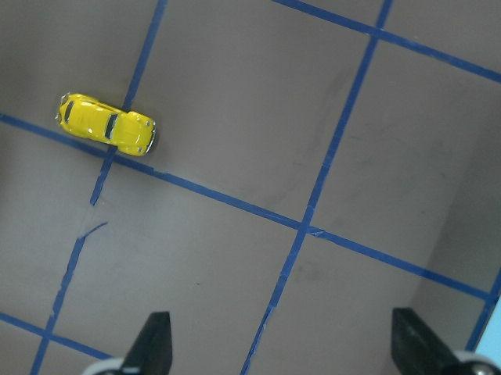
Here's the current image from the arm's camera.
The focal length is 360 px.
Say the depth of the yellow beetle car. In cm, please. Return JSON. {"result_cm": 39.6}
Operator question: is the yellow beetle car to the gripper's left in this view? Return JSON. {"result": true}
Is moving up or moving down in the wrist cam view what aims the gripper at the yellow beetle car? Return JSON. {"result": "up"}
